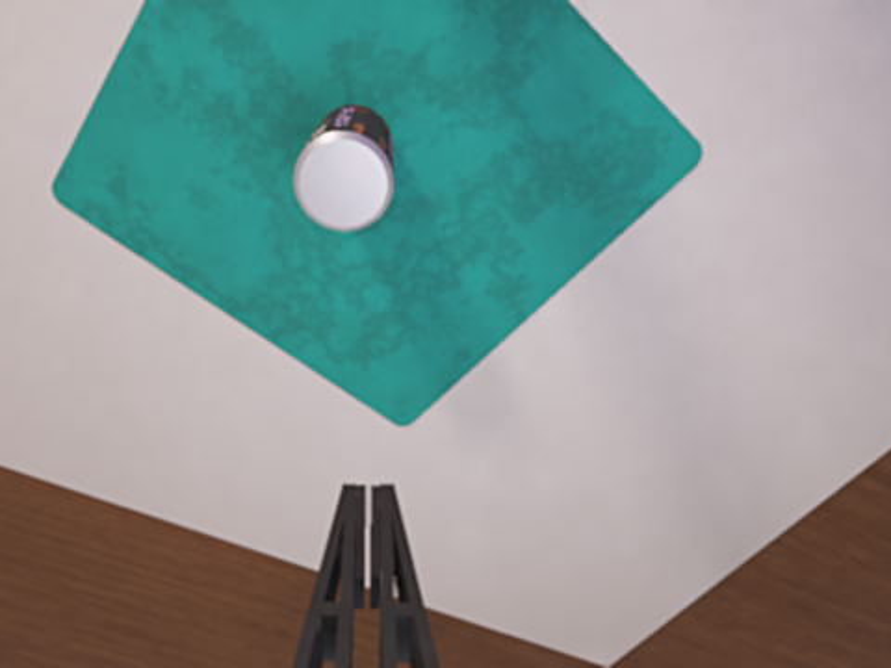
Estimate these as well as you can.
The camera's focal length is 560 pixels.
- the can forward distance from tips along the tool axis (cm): 28.1
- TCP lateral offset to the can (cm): left by 1.7
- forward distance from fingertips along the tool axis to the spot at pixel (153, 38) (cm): 40.8
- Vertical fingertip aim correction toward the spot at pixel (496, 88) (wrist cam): up
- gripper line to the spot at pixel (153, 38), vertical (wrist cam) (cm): up by 6.7
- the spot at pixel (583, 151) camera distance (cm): 46.9
